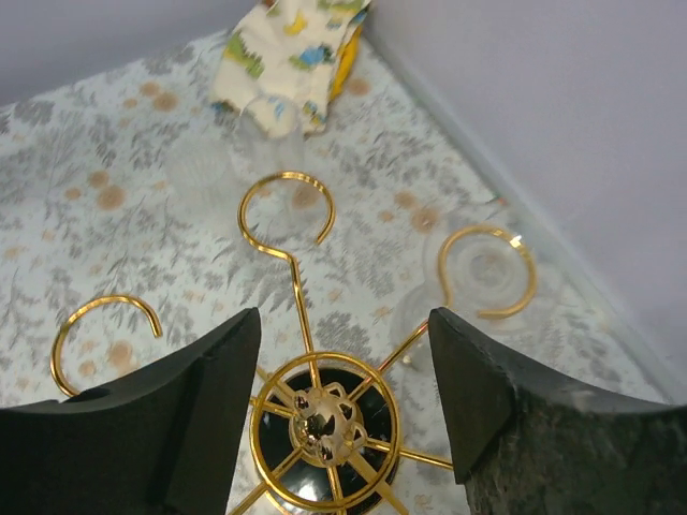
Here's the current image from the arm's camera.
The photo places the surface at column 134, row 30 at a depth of 69.0 cm.
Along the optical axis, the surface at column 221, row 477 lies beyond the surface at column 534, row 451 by 3.6 cm.
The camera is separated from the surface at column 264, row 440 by 43.4 cm.
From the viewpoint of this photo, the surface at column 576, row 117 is 45.1 cm away.
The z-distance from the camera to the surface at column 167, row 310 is 51.0 cm.
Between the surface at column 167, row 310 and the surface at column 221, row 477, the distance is 45.0 cm.
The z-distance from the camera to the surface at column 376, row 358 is 49.1 cm.
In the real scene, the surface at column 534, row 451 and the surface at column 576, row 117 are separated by 48.2 cm, point to point.
